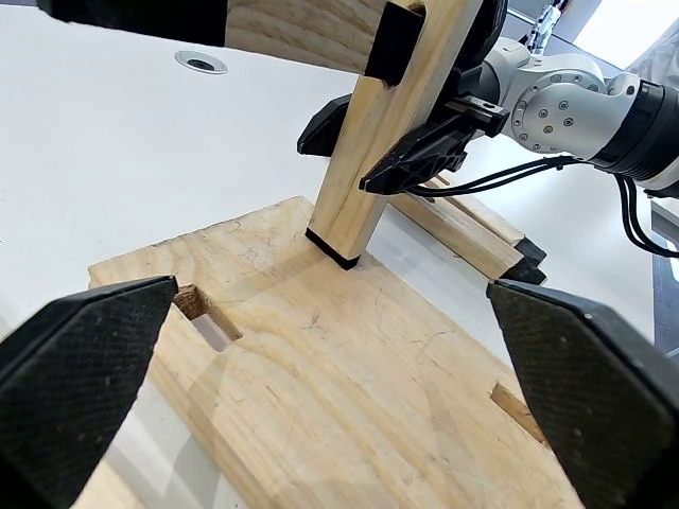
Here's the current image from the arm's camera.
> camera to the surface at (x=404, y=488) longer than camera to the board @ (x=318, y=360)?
no
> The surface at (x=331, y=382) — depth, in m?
0.144 m
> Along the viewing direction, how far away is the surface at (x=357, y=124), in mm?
169 mm
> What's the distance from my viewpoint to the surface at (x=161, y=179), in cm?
22.9 cm
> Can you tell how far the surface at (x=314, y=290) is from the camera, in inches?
7.0 in
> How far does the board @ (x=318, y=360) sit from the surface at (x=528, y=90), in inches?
9.7 in
